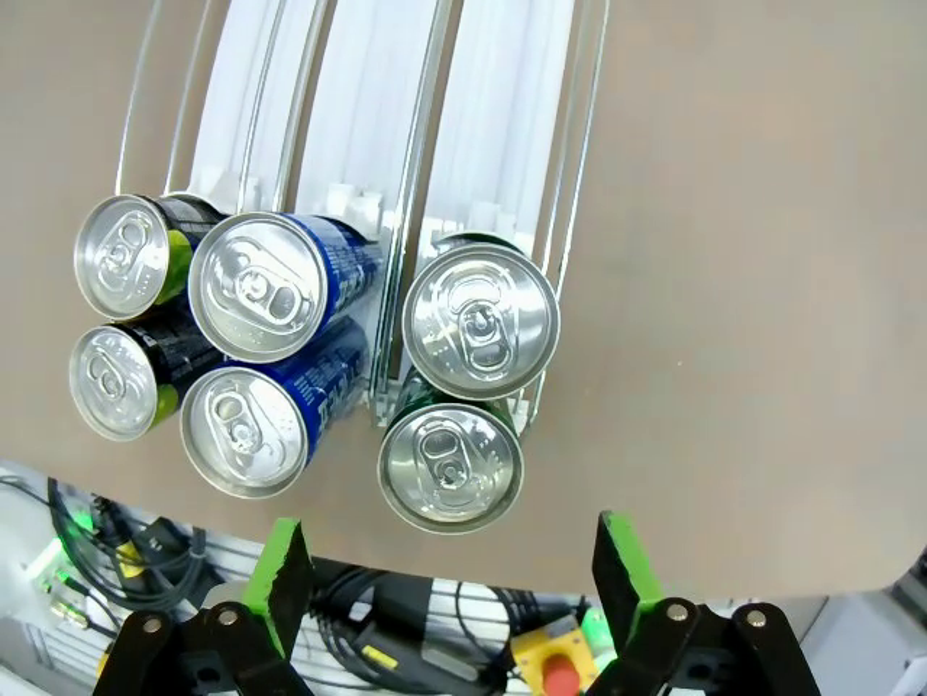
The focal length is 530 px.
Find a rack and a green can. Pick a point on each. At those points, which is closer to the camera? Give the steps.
Rack: at (394, 228), depth ≈ 29.1 cm
Green can: at (452, 460), depth ≈ 18.1 cm
Comparison: 18.1 < 29.1
Closer: green can
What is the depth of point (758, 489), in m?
0.344
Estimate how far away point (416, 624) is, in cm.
51.9
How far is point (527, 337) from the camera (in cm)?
17.2
